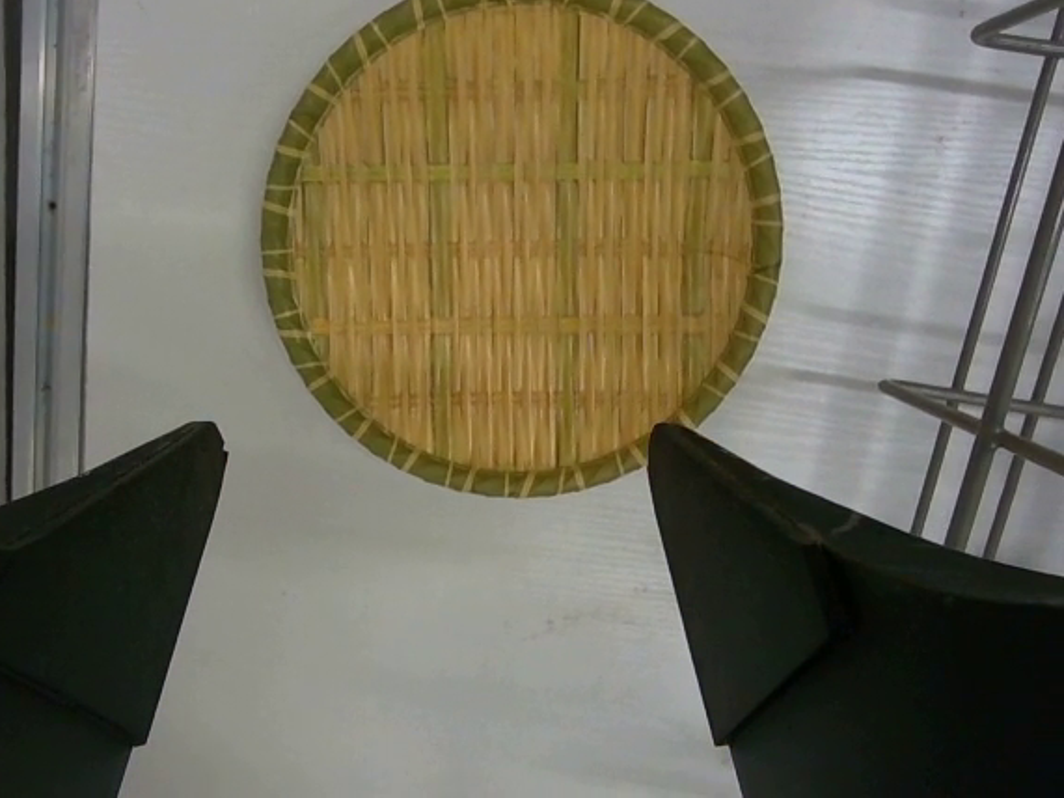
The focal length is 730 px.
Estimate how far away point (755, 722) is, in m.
0.097
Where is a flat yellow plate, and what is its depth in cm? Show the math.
Pixel: (515, 228)
Opposite edges: (261, 233), (781, 233)
Size in the image = 781 − 261 = 520 px
Actual size ≈ 17.7 cm
Distance = focal length × actual size / size in the image = 730 × 17.7 / 520 = 24.8 cm
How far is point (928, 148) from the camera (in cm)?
25.6
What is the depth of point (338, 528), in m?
0.293
